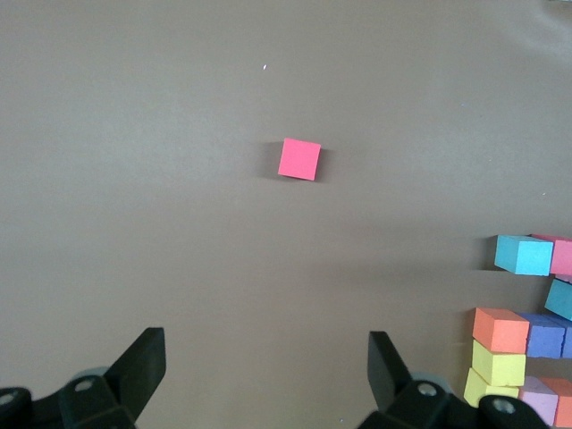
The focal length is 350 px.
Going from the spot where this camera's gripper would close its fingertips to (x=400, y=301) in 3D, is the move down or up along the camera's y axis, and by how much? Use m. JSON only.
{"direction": "down", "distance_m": 0.096}

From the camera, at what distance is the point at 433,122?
620mm

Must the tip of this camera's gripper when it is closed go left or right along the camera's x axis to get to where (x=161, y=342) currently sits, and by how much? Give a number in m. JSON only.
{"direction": "left", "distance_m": 0.046}

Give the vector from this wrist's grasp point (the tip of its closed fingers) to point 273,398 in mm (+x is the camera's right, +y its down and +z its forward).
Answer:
(-19, 290, 511)

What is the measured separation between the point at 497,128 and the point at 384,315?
400 millimetres

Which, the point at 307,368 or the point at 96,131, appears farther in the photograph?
the point at 307,368

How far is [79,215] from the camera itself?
0.631 m

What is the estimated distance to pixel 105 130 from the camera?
615mm

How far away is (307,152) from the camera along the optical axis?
1.852 ft

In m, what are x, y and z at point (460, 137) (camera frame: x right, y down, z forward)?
(0.311, -0.147, 0.623)

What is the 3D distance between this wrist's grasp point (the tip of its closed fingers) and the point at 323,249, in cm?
48.6

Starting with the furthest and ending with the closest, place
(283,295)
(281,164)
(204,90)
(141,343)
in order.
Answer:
(283,295) → (204,90) → (281,164) → (141,343)

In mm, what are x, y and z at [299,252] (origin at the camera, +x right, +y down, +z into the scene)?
(20, 63, 644)

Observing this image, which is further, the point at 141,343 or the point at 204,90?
the point at 204,90

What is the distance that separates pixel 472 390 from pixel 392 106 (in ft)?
1.822

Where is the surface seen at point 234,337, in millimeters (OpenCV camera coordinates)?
(-104, 227, 661)

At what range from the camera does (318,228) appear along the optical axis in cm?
63.9

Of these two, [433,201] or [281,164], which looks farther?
[433,201]

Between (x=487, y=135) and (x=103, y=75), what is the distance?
2.279ft

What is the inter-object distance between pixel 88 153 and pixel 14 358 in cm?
42.2

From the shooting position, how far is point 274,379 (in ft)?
2.201

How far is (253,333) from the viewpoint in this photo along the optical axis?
0.660 m

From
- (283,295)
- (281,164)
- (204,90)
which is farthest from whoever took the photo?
(283,295)

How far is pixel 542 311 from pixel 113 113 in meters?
0.883

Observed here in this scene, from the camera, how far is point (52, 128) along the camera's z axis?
2.012 ft

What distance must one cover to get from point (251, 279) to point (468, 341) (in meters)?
0.438

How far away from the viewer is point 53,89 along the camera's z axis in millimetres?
606
